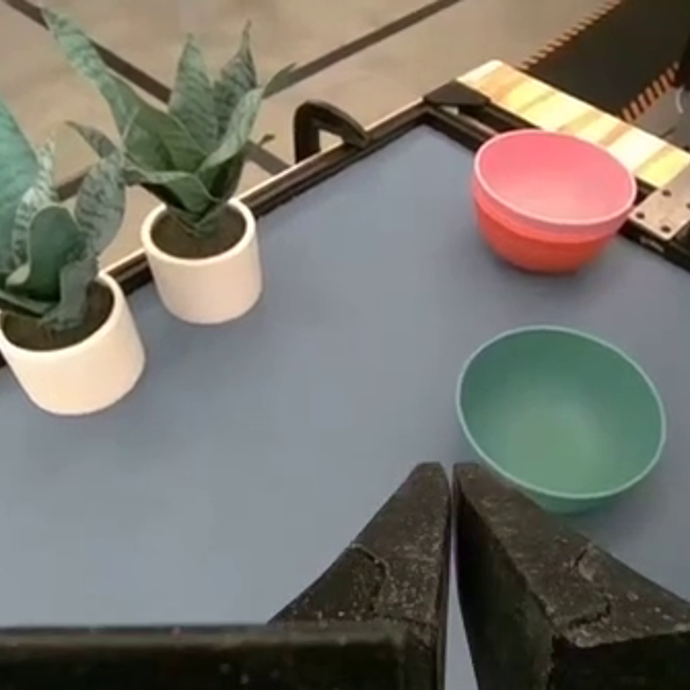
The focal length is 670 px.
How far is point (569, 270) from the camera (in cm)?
66.1
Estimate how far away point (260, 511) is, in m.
0.491
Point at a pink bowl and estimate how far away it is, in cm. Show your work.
Pixel: (550, 182)
Endpoints: (474, 173), (634, 192)
Size in the image = √((634 − 474)² + (192 − 173)²) = 161 px
True size ≈ 15.1 cm
Depth = focal length × true size / size in the image = 670 × 15.1 / 161 = 62.8 cm
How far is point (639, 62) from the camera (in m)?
2.805
